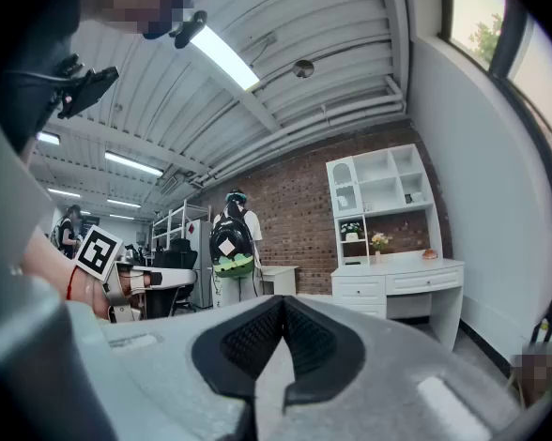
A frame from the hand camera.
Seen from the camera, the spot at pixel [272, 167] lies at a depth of 2.3 metres.
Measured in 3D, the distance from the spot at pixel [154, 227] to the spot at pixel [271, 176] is 4.4 metres.
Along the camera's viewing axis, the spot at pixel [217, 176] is 2.8 metres out.
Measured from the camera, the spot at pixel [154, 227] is 3.9 metres away.
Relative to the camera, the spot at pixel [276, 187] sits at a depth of 2.2 metres.
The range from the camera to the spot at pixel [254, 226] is 1.2 metres.
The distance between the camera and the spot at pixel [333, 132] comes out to 1.8 metres.
